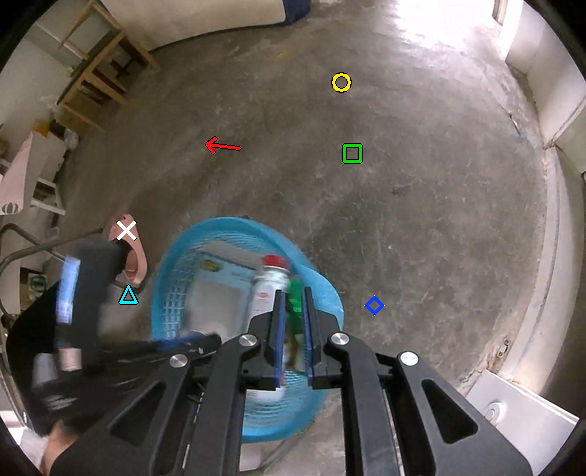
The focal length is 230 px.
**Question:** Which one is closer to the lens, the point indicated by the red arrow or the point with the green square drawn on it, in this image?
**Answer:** the point with the green square drawn on it

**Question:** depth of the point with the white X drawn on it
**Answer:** 0.543 m

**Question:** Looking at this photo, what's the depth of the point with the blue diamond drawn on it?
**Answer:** 0.397 m

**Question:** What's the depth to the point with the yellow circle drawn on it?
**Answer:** 0.541 m

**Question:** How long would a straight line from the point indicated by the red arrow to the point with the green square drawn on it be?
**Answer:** 0.422 m

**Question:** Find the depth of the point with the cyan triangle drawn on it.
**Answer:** 0.557 m

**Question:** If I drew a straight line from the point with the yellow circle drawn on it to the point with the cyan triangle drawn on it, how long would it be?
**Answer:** 0.920 m

